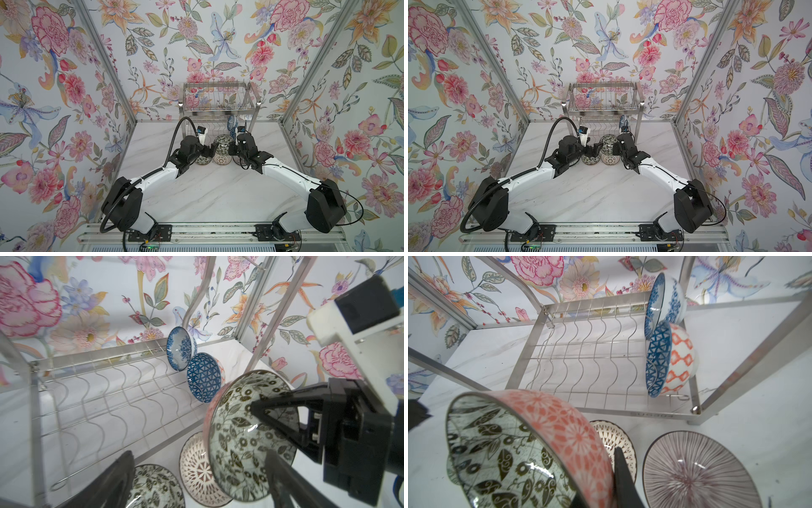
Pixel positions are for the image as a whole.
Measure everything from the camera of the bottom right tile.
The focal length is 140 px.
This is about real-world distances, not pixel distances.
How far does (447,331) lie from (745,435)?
0.950 metres

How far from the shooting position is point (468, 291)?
0.494m

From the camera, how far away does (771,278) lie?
1.115ft

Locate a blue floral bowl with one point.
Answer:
(659, 300)

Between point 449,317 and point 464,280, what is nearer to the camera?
point 464,280

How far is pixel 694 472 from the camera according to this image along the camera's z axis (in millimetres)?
197

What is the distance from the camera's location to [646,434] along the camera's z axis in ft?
0.849

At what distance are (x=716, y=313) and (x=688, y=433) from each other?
1.065 feet

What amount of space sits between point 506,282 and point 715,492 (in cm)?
67.1

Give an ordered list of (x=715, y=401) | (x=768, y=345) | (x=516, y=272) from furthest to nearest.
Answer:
(x=516, y=272) > (x=715, y=401) > (x=768, y=345)

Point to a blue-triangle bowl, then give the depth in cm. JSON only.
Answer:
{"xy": [659, 359], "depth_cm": 27.6}

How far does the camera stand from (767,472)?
205 mm

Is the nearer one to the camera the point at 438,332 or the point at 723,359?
the point at 723,359

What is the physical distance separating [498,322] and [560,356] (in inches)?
16.08

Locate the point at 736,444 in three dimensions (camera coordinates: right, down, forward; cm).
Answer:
(21.2, 10.5, 22.7)

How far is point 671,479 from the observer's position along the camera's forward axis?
0.666 feet

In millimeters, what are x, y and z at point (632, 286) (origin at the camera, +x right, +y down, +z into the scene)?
(81, -237, 406)

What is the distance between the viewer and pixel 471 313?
57.9 centimetres

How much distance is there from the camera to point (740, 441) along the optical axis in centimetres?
22.7
